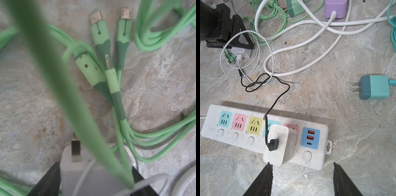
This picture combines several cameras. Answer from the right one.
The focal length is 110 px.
- depth of the strip at (208, 127) (millimeters): 281
- Distance (point (253, 36), the strip at (208, 127)) (millimeters): 262
- estimated depth of point (253, 36) (millimeters): 353
